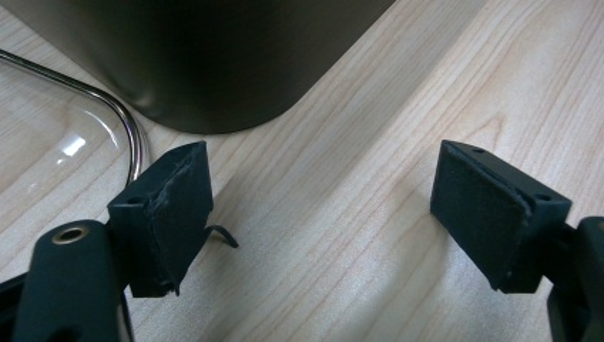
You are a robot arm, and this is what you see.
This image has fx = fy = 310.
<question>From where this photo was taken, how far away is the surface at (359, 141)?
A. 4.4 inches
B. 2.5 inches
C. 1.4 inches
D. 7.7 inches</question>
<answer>A</answer>
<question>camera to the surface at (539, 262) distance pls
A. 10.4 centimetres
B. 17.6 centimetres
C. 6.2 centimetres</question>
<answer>C</answer>
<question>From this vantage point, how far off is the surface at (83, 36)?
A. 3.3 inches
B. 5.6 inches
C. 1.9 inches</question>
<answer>A</answer>
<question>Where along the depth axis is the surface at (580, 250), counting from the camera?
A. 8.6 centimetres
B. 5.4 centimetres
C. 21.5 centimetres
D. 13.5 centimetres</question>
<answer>B</answer>
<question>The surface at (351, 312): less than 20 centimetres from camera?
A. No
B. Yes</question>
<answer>B</answer>
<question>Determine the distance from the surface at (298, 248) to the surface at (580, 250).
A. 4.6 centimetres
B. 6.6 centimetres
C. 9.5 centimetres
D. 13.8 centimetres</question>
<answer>B</answer>
